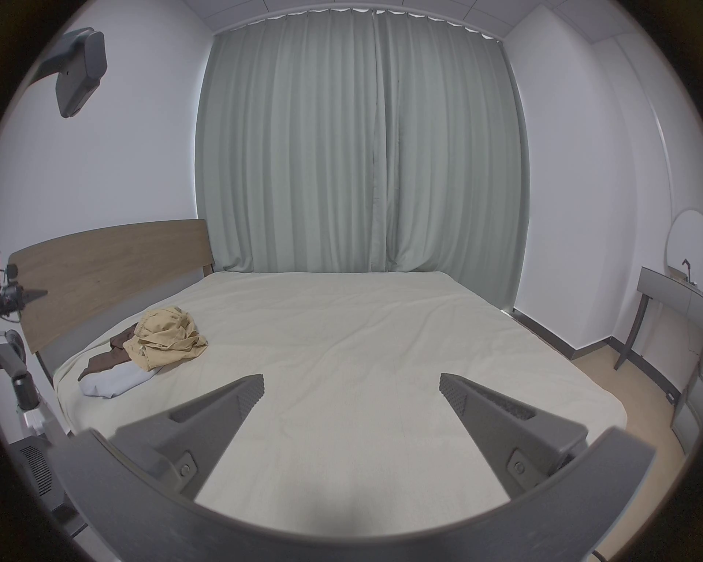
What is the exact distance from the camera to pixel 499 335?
1.920 feet

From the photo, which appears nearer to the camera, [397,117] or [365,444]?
[365,444]

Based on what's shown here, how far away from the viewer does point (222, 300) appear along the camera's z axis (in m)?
0.907

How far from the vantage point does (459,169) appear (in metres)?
1.176

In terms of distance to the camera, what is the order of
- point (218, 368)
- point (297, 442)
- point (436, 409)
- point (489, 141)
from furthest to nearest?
point (489, 141)
point (218, 368)
point (436, 409)
point (297, 442)

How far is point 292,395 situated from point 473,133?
1.915 metres

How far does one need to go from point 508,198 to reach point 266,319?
6.183 feet

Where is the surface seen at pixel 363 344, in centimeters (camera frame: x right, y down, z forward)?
(4.1, 20.0, 58.4)

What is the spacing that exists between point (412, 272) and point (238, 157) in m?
1.659

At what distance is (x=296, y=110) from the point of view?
109.7 cm

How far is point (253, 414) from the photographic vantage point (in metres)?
0.333

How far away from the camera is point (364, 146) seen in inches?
47.09

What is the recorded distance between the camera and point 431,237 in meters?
1.342

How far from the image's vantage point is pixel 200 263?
1.279m

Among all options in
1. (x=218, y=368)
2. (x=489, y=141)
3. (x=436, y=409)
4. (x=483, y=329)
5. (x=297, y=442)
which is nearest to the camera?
(x=297, y=442)

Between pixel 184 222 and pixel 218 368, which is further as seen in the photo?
pixel 184 222

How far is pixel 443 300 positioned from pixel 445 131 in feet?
4.062

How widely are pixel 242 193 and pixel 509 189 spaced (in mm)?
2151

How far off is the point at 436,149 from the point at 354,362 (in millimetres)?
1487

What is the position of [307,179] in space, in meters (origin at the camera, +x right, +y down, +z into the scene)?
(-0.317, -0.746, 1.271)

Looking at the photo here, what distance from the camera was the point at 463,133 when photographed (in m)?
1.082

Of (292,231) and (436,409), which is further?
(292,231)

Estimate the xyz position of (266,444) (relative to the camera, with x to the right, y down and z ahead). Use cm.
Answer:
(-15.9, 30.8, 27.3)
